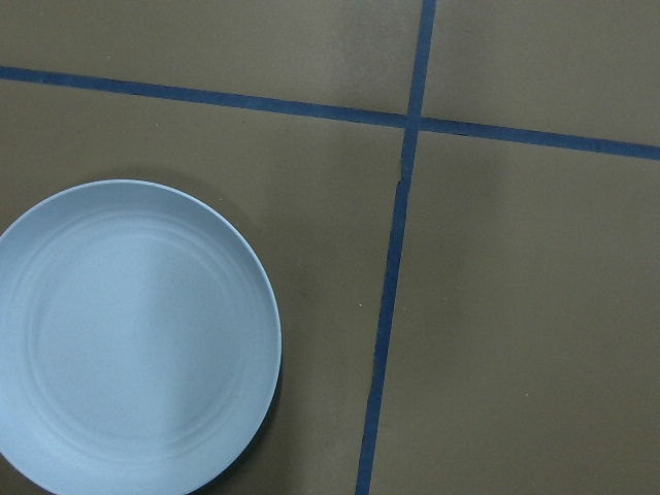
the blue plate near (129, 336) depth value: 14.0 in
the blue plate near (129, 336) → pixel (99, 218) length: 3.6 in
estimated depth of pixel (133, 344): 14.0 in
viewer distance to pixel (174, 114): 14.4 in
